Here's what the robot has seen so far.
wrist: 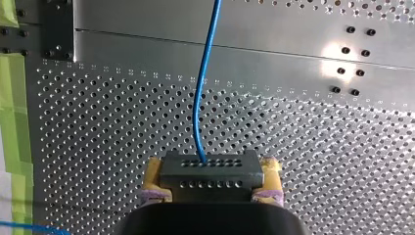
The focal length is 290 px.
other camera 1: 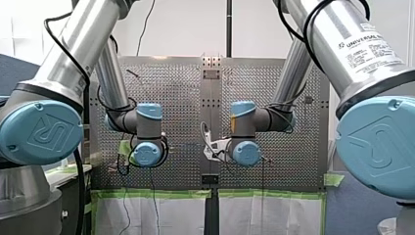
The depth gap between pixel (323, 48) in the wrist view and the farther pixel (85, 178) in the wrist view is 87 millimeters.
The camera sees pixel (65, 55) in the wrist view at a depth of 462 millimeters.
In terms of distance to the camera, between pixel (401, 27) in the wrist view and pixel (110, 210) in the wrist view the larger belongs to pixel (110, 210) in the wrist view.
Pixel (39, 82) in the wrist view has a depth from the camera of 486 millimeters.
